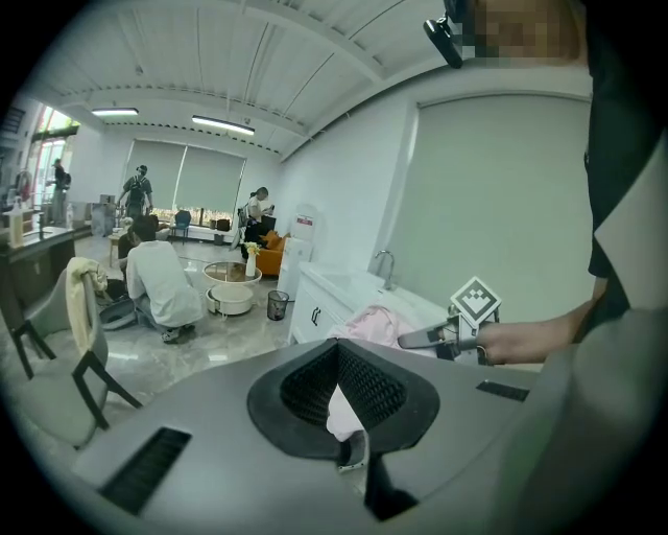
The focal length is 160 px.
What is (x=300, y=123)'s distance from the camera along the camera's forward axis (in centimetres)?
239.9

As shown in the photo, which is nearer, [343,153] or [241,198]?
[343,153]

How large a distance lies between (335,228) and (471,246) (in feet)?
4.33

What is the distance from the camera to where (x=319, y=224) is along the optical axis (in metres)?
2.07

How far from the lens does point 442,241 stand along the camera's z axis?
3.300 ft

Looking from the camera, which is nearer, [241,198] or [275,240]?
[275,240]

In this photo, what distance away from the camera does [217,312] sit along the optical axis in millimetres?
1449

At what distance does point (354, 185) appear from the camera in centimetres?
158.2

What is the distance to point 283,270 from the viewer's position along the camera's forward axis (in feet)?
6.93

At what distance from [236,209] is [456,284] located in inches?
202.08

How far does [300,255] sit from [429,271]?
4.997 ft

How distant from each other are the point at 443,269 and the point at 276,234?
10.951 feet

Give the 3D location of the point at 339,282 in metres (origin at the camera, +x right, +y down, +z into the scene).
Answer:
(0.037, 0.146, 1.178)

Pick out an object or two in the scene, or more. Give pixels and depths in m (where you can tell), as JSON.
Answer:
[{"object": "cloth", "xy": [371, 324], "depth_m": 0.315}, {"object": "crouching person", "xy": [156, 282]}]

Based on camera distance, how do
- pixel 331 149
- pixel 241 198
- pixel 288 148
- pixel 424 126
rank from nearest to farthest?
pixel 424 126, pixel 331 149, pixel 288 148, pixel 241 198

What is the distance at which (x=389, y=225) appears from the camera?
52.56 inches

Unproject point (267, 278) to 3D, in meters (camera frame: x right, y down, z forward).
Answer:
(-1.225, 0.277, 2.744)

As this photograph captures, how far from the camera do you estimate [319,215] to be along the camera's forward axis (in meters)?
2.09
